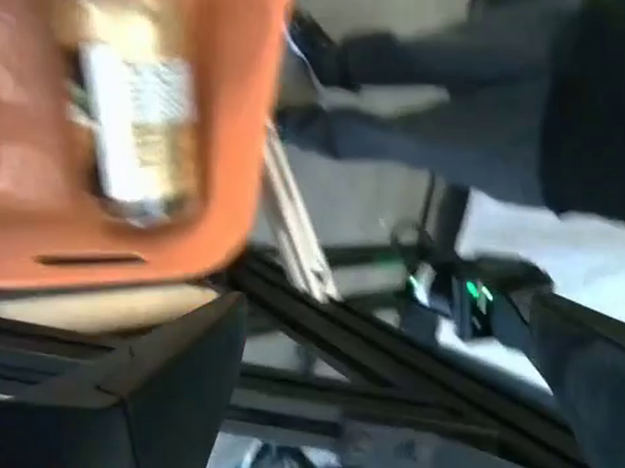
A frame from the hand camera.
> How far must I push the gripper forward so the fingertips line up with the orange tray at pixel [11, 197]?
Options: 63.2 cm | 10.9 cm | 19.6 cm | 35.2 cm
10.9 cm
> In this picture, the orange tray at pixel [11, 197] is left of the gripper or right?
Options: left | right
left
